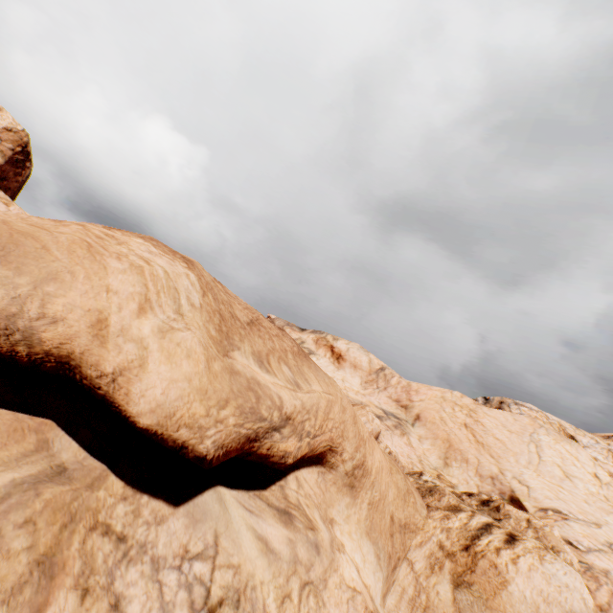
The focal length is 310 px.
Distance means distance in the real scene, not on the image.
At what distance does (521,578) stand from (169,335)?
1050cm

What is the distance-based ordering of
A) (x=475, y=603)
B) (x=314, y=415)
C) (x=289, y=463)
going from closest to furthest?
(x=289, y=463) < (x=314, y=415) < (x=475, y=603)

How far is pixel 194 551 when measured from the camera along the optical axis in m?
4.69

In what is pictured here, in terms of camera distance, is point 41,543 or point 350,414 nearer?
point 41,543

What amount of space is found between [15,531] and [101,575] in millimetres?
1227

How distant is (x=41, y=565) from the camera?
3.18m

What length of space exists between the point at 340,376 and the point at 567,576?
2252cm

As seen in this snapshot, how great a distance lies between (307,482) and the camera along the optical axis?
702 cm

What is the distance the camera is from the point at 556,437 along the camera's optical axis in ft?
71.8

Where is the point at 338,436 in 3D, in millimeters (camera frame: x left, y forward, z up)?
(-784, 7488, -3171)

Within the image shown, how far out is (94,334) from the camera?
157 inches

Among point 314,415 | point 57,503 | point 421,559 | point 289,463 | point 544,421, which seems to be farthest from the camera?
point 544,421

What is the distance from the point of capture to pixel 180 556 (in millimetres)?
4543

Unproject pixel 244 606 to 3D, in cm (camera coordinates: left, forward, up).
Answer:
(91, 454, -445)

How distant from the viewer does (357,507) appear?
7820mm

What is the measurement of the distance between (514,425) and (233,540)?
2487 cm

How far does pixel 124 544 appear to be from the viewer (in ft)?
13.7

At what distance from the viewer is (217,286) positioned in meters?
6.68

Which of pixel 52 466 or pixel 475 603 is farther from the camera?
pixel 475 603

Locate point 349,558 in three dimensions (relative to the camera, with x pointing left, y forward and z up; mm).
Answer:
(-904, 6504, -5356)

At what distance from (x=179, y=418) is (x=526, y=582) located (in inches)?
386

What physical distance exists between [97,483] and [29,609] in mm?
1374
